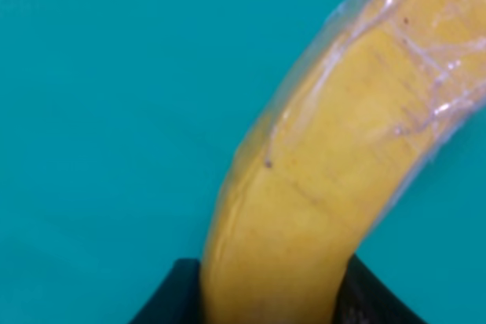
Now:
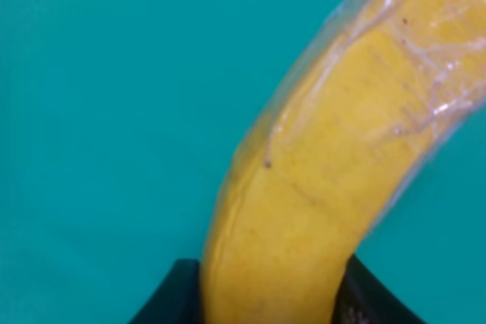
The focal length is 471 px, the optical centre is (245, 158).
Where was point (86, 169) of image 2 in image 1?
[74, 149]
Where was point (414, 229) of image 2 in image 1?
[448, 198]
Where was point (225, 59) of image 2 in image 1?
[223, 14]
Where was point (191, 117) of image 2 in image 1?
[189, 84]
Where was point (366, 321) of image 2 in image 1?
on the gripper
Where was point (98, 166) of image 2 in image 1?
[87, 146]
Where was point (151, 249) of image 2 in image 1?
[153, 235]
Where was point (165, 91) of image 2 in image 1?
[156, 56]
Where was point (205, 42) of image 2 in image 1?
out of view
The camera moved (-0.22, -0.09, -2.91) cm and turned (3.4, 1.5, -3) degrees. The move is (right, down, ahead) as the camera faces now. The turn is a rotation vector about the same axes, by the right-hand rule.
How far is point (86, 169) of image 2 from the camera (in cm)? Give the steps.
Match in image 1: (74, 149)
Lens distortion: small
With the camera's turn undone = (74, 149) rotated by (-3.4, -1.5, 3) degrees = (60, 168)
Shift in x = 60 - 86 = -26 px
Pixels from centre = 60 - 245 = -185 px
Depth = (focal length · move right - pixels from centre · move ahead) / shift = (471 · (-0.22) - (-185) · (-2.91)) / (-26) = (-103.62 - 538.35) / (-26) = -641.97 / (-26) = 24.7 cm
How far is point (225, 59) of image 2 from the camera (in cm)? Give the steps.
Match in image 1: (223, 14)
Lens distortion: small
With the camera's turn undone = (223, 14) rotated by (-3.4, -1.5, 3) degrees = (218, 43)
Shift in y = 43 - 59 = -16 px
Pixels from centre = 43 - 158 = -115 px
Depth = (focal length · move down - pixels from centre · move ahead) / shift = (471 · (-0.09) - (-115) · (-2.91)) / (-16) = (-42.39 - 334.65) / (-16) = -377.04 / (-16) = 23.6 cm
